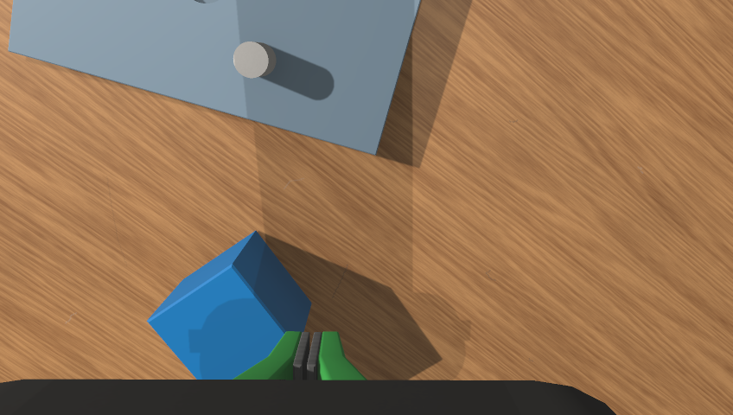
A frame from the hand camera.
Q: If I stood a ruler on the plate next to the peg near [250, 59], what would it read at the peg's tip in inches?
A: 0.7in
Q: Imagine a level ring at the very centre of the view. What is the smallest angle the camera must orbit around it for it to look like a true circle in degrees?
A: 15 degrees
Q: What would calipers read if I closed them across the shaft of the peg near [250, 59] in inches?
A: 0.6in
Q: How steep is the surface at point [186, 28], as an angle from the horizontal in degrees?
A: 0 degrees
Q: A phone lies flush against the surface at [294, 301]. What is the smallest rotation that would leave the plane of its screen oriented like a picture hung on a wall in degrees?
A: 0 degrees
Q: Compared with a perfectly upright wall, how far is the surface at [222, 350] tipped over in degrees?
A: 90 degrees
